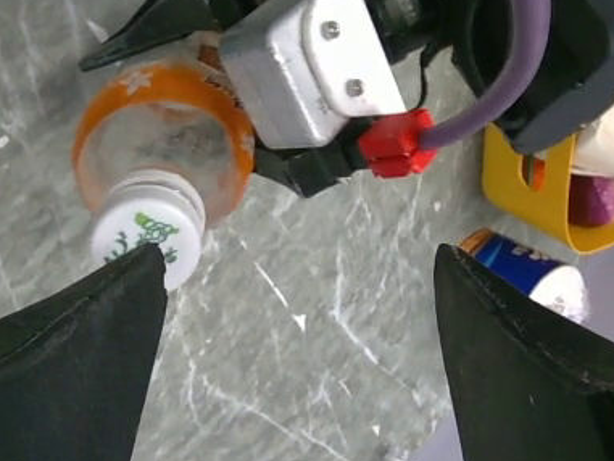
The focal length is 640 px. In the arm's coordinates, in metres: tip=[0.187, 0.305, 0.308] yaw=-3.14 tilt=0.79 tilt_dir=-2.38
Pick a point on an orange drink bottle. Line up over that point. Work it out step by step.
Orange drink bottle: at (155, 145)
Where the gripper would land: (200, 194)
Gap right in the image ~ -0.003 m
Gap up in the image ~ 0.010 m
Image right, in the arm's axes = (cos(yaw), sin(yaw)) = (cos(-3.14), sin(-3.14)) = (-1.000, -0.002)
Image up, in the arm's axes = (-sin(yaw), cos(yaw)) = (0.002, -1.000)
Move = gap right * image right + gap up * image up = -0.003 * (-1.000, -0.002) + 0.010 * (0.002, -1.000) = (0.003, -0.010) m
New position = tip + move = (0.187, 0.305) + (0.003, -0.010) = (0.190, 0.295) m
Distance to move = sqrt(0.003**2 + (-0.010)**2) = 0.010 m
Already lined up (within 0.02 m)? 0.010 < 0.02, so yes
